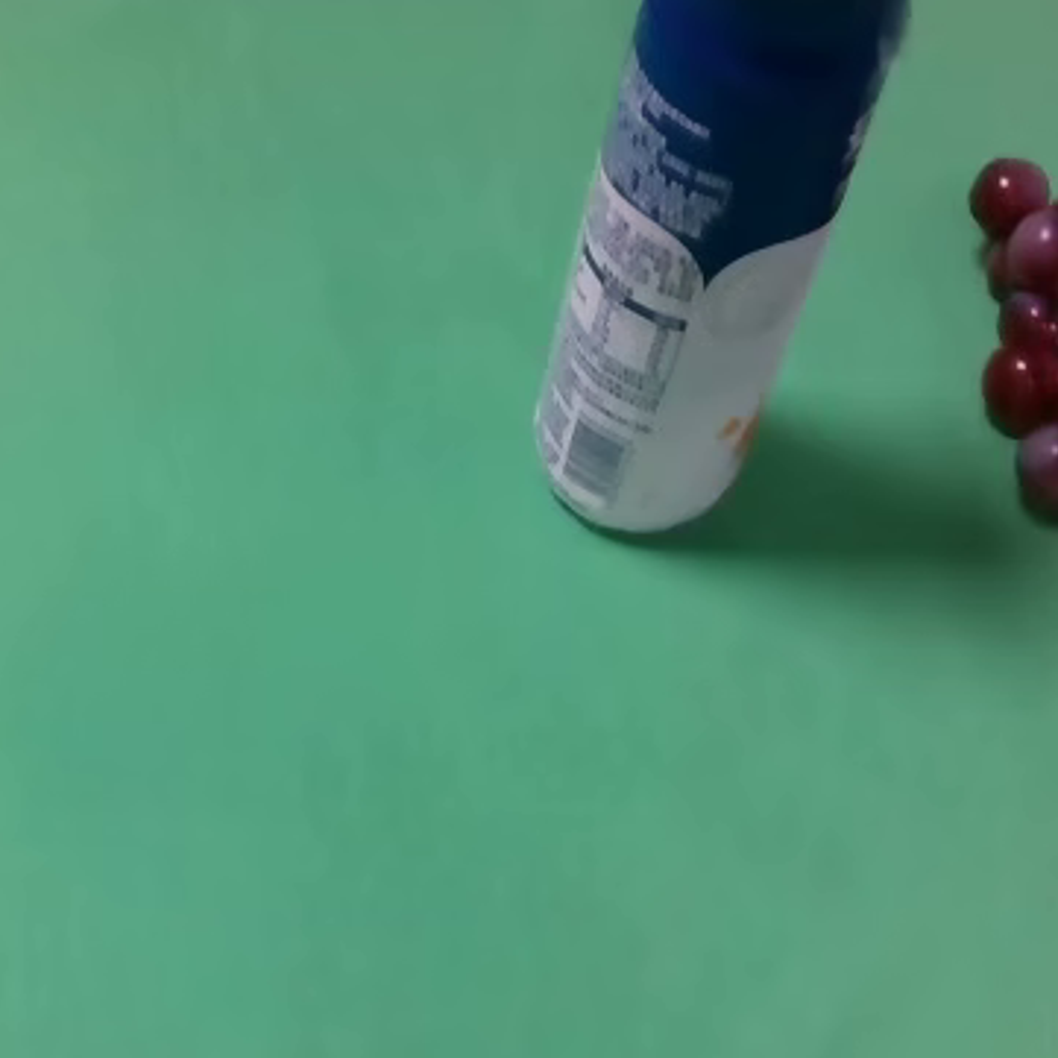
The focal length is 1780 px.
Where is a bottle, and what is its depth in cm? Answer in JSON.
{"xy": [754, 71], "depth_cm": 30.9}
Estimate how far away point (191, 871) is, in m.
0.394
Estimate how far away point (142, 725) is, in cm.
41.1
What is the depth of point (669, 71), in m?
0.319
